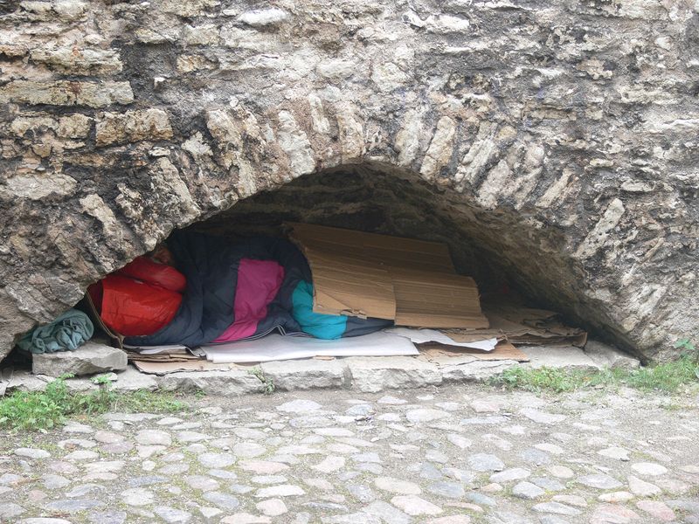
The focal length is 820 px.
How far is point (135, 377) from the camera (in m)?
3.955
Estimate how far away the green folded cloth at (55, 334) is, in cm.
388.1
